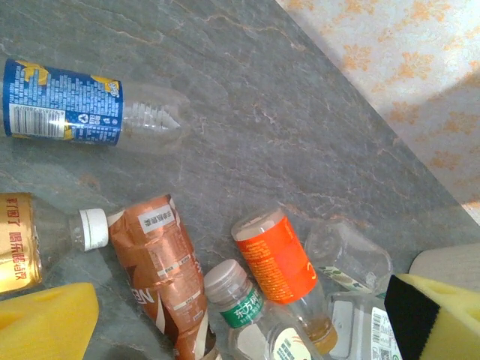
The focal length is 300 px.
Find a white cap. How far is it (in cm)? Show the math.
Pixel: (94, 219)
Edge pixels: (92, 209), (97, 247)
Size in pixels = sqrt((97 - 92)^2 + (247 - 209)^2) = 38 px
Physical size: about 2.8 cm
Depth = focal length * physical size / size in pixels = 300 * 2.8 / 38 = 22.1 cm
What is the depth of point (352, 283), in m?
0.352
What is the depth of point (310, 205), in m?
0.403
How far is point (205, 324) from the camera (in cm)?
24.7
